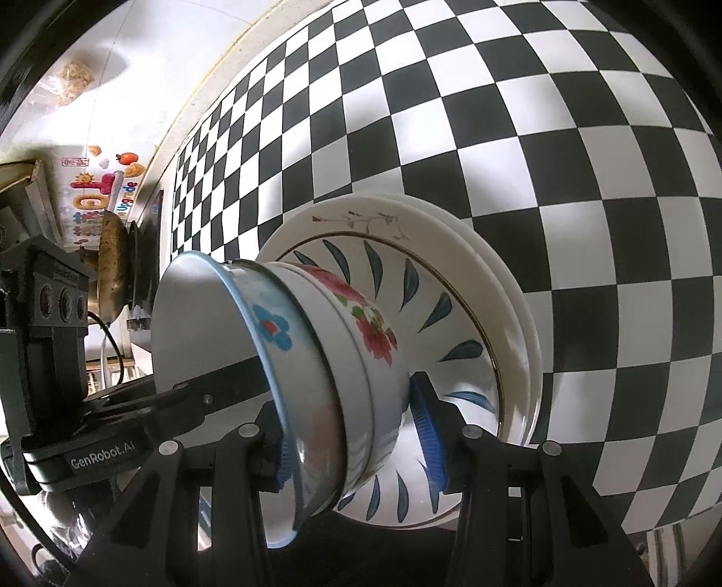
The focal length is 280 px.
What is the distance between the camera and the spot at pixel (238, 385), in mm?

Depth: 125 mm.

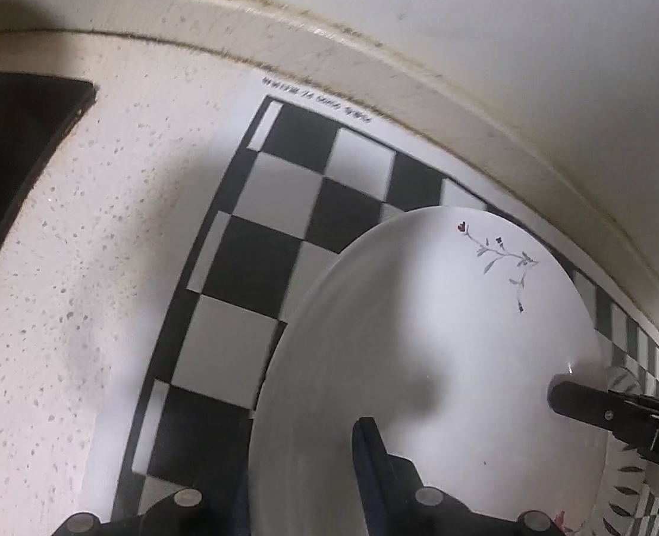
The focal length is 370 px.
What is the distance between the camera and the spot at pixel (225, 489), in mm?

Depth: 75 mm.

